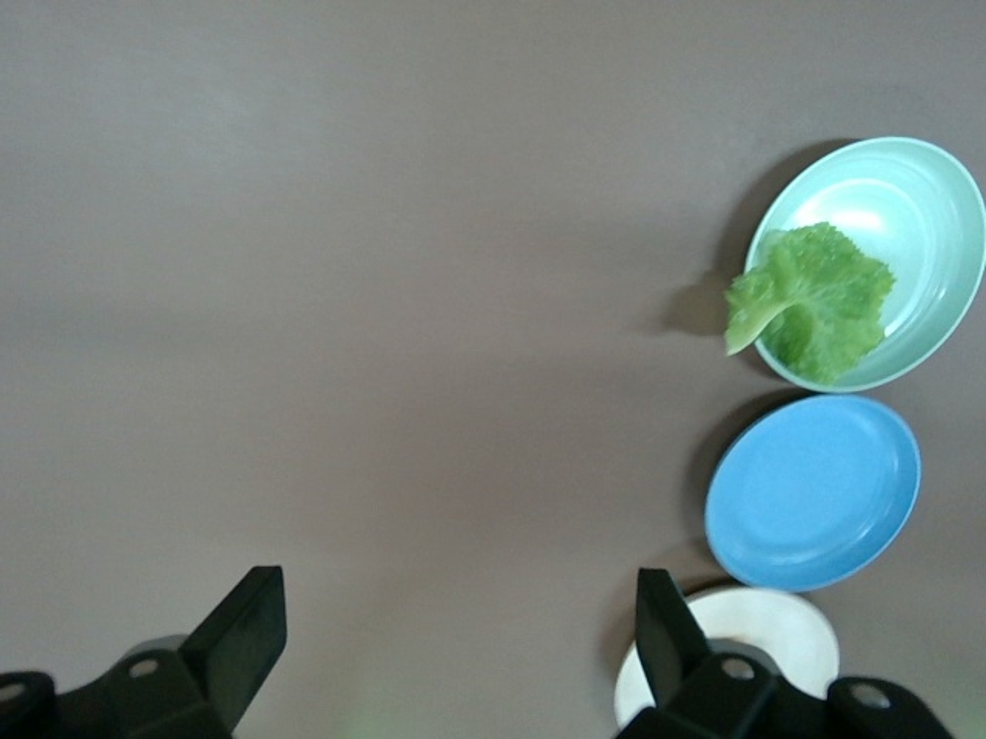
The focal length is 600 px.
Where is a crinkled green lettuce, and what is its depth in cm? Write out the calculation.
Position in the image: (812, 299)
Endpoints: (788, 366), (832, 227)
Size in pixels = sqrt((832 - 788)^2 + (366 - 227)^2) = 146 px
Physical size: about 11.5 cm
Distance = focal length * physical size / size in pixels = 600 * 11.5 / 146 = 47.3 cm
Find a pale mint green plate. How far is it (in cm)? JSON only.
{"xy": [895, 193], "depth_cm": 46.1}
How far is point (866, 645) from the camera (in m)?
0.622
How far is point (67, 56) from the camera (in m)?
0.394
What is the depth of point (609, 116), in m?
0.435
